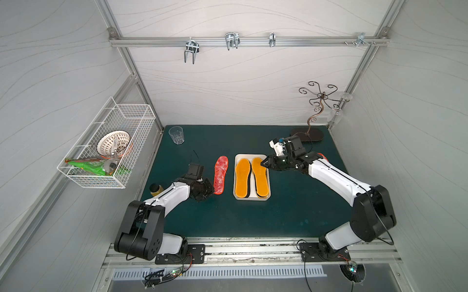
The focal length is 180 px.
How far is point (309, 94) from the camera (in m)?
0.973
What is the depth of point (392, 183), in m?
0.774
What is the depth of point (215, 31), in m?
0.805
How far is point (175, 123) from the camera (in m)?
1.250
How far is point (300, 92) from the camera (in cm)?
94.5
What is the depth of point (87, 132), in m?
0.663
